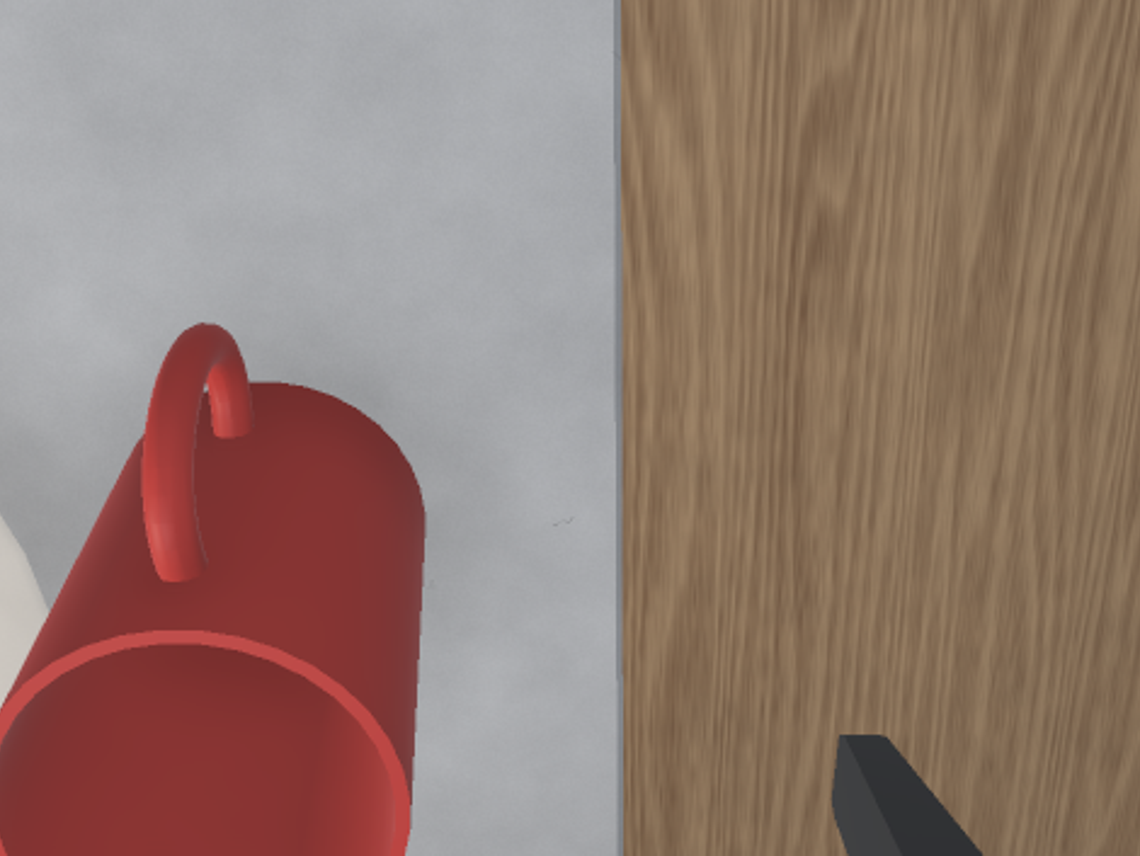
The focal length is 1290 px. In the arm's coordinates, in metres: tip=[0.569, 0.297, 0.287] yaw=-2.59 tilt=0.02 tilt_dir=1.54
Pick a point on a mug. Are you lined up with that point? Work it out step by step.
Mug: at (258, 585)
Spot straight below the gripper: (417, 194)
Error right in the image ≈ -0.029 m
Error up in the image ≈ -0.053 m
Image right, in the arm's axes = (cos(yaw), sin(yaw)) = (cos(-2.59), sin(-2.59)) = (-0.852, -0.524)
Image up, in the arm's axes = (-sin(yaw), cos(yaw)) = (0.524, -0.852)
Move = error right · image right + error up · image up = -0.029 · (-0.852, -0.524) + (-0.053) · (0.524, -0.852) = (-0.003, 0.060) m
New position = tip + move = (0.569, 0.297) + (-0.003, 0.060) = (0.566, 0.357) m
Length of the move = √((-0.003)² + 0.060²) = 0.060 m
Lined up (within 0.02 m)? 0.060 ≥ 0.02, so no
